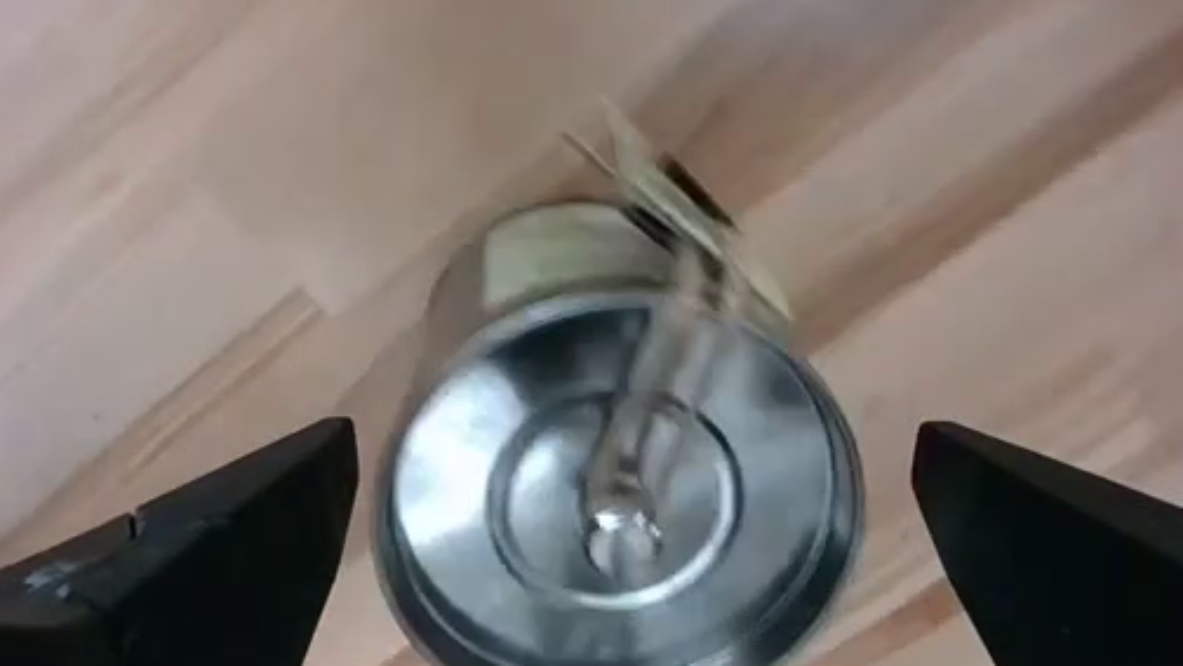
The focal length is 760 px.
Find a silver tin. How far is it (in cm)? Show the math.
Location: (591, 648)
Edges: (408, 414), (854, 539)
Apparent span = √((854 − 408)² + (539 − 414)²) = 463 px
True span ≈ 7.3 cm
Depth = focal length × true span / apparent span = 760 × 7.3 / 463 = 12.0 cm
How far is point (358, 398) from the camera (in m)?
0.210
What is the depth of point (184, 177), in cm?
18.7
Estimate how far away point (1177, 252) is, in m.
0.211
